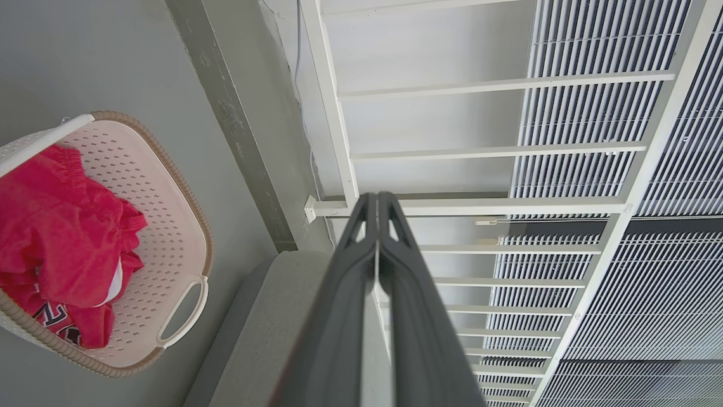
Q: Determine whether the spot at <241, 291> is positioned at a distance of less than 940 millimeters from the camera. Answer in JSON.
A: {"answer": true}
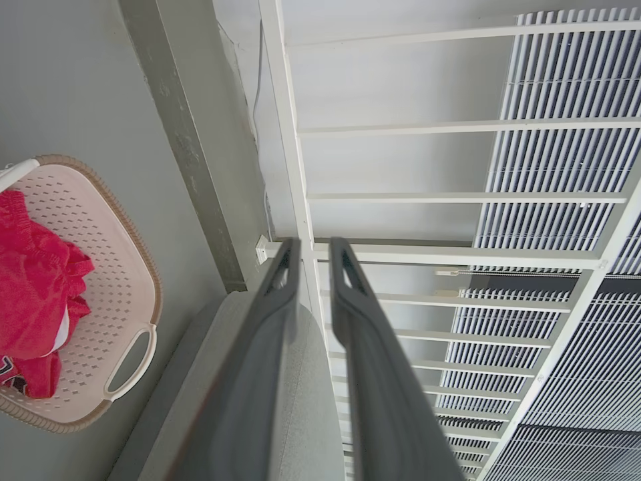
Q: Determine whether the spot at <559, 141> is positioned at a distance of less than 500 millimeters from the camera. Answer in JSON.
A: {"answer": false}
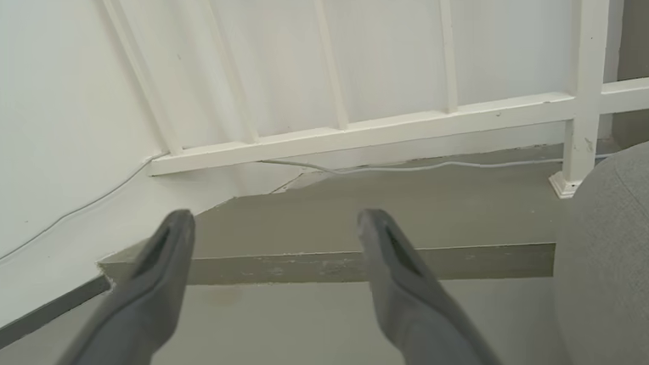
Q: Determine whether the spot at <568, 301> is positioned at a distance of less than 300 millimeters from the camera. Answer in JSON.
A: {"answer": false}
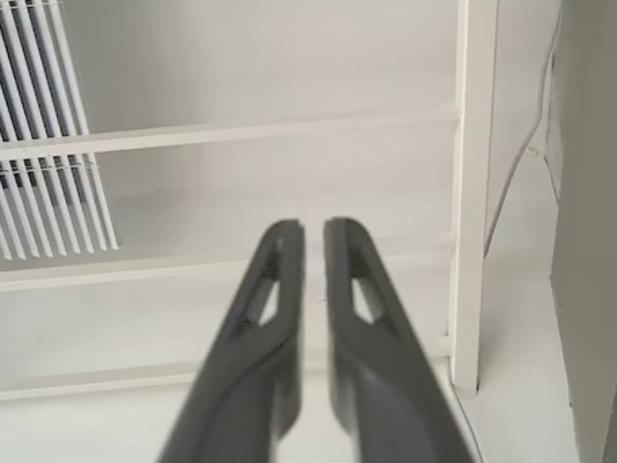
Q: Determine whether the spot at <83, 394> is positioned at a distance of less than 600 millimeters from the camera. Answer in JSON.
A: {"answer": false}
